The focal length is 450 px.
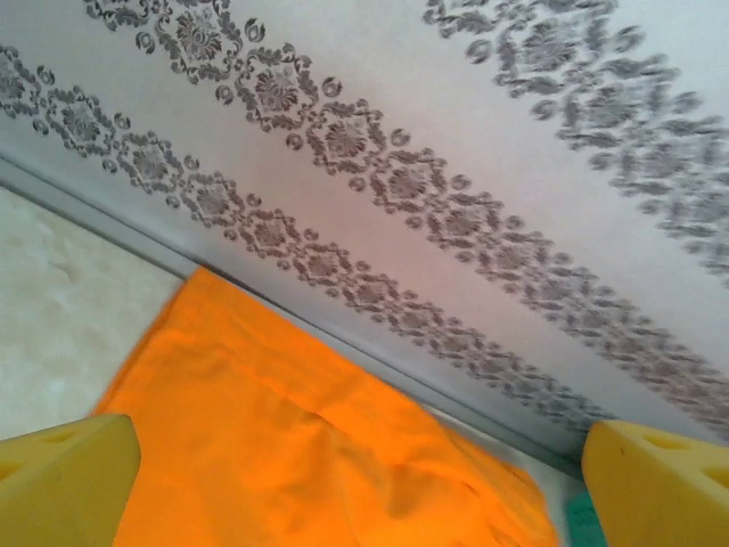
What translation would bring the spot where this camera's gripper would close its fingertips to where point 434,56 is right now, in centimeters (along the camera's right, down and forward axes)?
(4.8, -17.2, 18.5)

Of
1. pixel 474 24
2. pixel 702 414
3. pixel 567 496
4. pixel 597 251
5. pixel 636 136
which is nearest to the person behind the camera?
pixel 474 24

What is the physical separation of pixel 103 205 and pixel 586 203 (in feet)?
1.39

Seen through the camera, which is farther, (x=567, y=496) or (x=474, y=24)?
(x=567, y=496)

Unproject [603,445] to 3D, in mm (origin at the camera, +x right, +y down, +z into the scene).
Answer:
(49, 33, 88)

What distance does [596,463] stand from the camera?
9.0 cm

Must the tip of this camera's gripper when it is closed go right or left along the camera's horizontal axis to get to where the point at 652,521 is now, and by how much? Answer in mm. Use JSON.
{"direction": "right", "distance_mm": 49}

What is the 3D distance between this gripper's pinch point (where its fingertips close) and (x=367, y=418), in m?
0.38

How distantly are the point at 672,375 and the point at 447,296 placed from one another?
26.3 centimetres

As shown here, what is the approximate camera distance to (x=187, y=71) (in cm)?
31.5

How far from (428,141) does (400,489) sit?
0.32 metres

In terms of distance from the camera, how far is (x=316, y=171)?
1.184 ft

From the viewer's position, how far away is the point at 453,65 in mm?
281

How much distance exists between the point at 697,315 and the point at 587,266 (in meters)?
0.12

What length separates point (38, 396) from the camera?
1.060 ft

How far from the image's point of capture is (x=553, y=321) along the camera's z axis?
1.462 ft

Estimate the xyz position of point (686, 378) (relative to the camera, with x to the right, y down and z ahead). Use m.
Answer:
(0.352, 0.109, 0.474)

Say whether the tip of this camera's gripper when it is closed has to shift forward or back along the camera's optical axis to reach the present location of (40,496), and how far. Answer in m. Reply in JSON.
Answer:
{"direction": "back", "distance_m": 0.026}

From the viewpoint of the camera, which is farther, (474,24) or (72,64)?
(72,64)

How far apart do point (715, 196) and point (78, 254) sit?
0.50m

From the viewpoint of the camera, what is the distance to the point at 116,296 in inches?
15.28

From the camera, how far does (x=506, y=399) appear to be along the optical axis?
22.42 inches

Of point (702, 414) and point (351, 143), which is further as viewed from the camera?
point (702, 414)

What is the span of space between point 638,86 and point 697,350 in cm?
30.2

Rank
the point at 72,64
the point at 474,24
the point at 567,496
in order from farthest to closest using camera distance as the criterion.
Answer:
the point at 567,496, the point at 72,64, the point at 474,24

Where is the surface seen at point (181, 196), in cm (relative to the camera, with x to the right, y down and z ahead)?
(-15.9, -7.3, 40.6)

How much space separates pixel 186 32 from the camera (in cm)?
29.4
